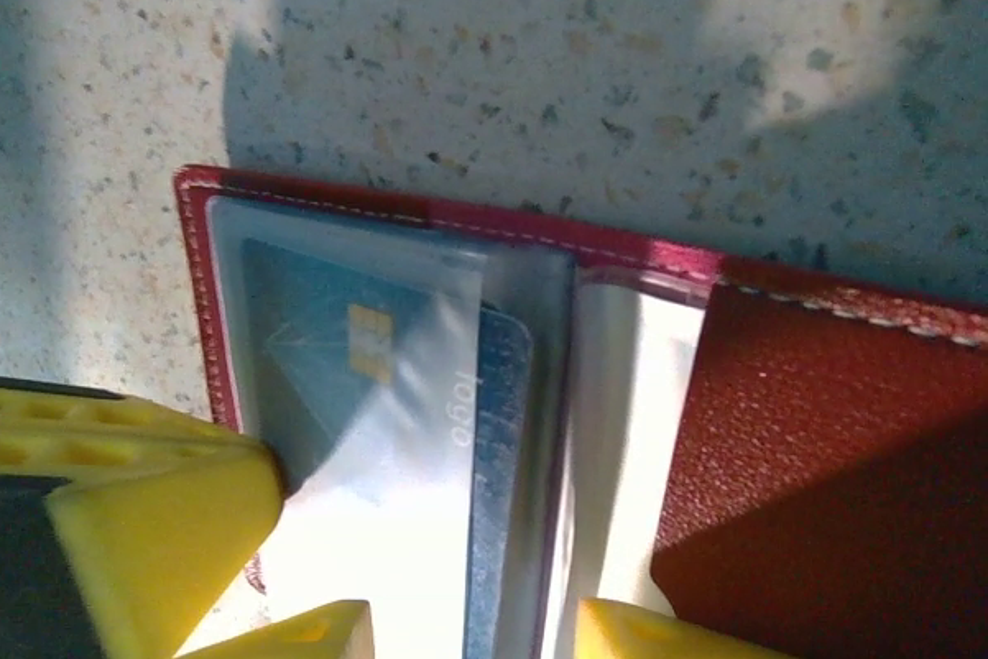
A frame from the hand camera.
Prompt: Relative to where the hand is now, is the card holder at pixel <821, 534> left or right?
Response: right

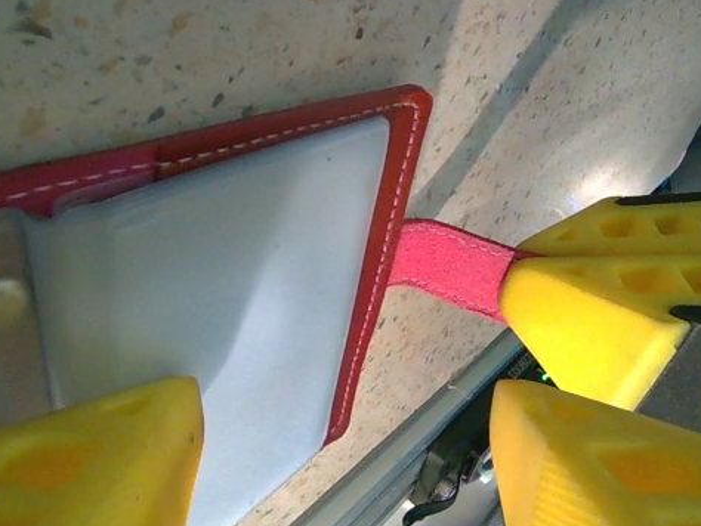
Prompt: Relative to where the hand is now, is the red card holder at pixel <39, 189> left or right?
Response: left

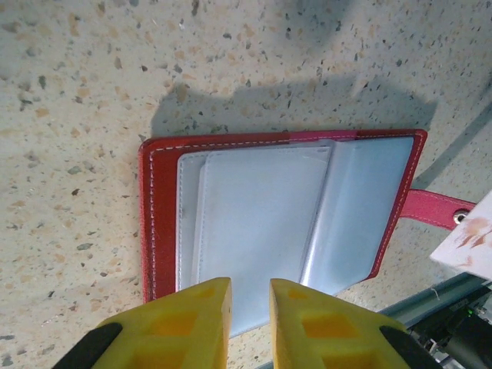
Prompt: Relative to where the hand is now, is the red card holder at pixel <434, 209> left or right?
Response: right

